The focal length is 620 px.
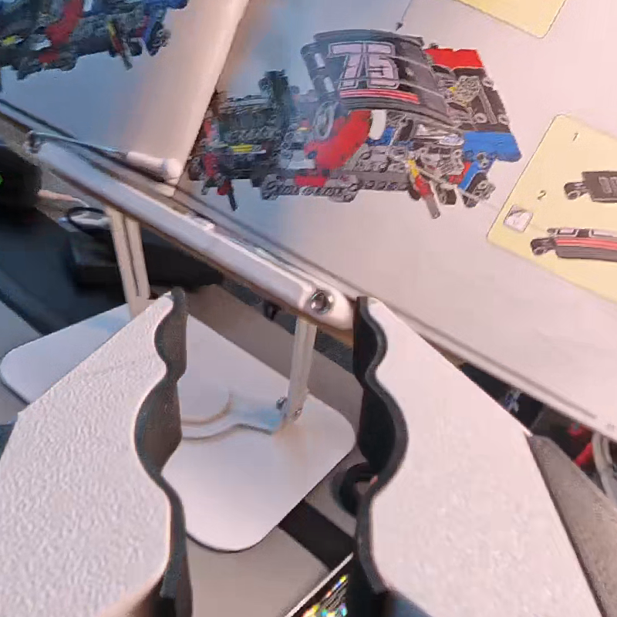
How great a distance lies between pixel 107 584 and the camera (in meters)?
0.067

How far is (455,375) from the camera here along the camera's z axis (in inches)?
4.20

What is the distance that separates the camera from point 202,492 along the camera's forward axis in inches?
14.75

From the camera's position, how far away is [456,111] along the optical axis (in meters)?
0.277

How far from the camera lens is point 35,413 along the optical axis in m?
0.093
